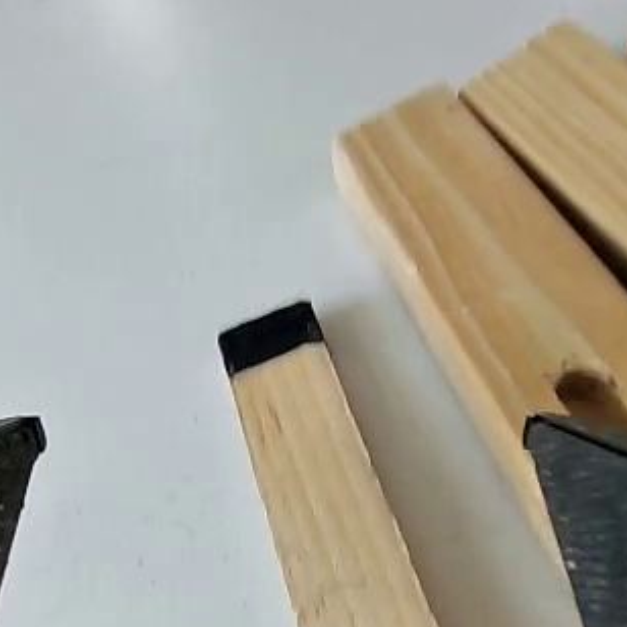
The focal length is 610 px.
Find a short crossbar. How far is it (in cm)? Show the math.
Position in the image: (359, 617)
Edges: (291, 603), (410, 556)
Apparent size = sqrt((410 - 291)^2 + (603 - 556)^2) = 128 px
Real size: about 2.6 cm
Depth = focal length * real size / apparent size = 610 * 2.6 / 128 = 12.4 cm
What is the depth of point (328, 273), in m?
0.175
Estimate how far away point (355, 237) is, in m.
0.179
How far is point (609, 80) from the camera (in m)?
0.171
